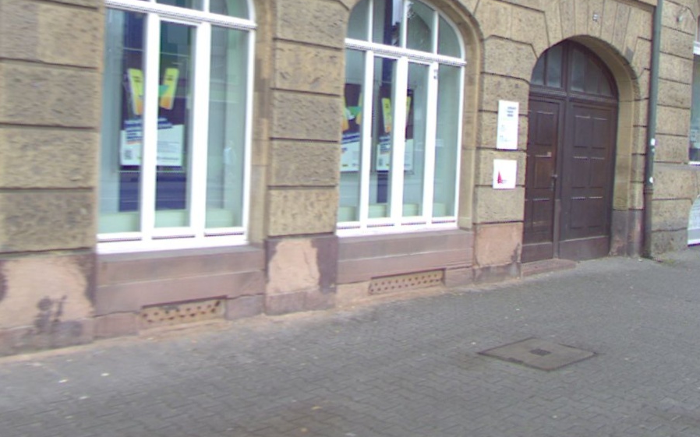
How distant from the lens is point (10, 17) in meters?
4.39

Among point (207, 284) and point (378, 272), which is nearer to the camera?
point (207, 284)

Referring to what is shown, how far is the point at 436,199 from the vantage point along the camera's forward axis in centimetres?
849

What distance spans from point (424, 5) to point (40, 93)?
15.7ft

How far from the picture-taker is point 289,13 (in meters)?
6.17

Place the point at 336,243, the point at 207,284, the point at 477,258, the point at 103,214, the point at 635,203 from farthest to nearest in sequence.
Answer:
the point at 635,203, the point at 477,258, the point at 336,243, the point at 207,284, the point at 103,214

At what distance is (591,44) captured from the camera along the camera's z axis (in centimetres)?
1066

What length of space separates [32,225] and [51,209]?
0.15 m

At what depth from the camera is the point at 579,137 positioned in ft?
35.2

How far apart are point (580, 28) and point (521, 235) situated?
8.69 ft

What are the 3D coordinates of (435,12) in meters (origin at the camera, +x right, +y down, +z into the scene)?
(0.86, -2.05, 8.11)

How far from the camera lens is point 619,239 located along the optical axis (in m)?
11.7

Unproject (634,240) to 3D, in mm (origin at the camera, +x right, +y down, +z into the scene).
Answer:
(3896, 272, 11605)

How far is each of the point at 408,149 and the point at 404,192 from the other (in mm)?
753

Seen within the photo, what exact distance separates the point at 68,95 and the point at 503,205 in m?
5.34

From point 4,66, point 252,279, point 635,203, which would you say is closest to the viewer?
point 4,66

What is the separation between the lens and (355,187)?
25.6 feet

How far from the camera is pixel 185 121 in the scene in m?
6.18

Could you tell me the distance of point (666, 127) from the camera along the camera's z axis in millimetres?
11948

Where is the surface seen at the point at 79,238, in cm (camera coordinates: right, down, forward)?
(-178, 14, 491)

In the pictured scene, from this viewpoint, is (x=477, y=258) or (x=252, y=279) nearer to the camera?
(x=252, y=279)

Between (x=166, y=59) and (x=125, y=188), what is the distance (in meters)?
1.05

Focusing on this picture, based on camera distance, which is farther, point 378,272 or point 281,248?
point 378,272
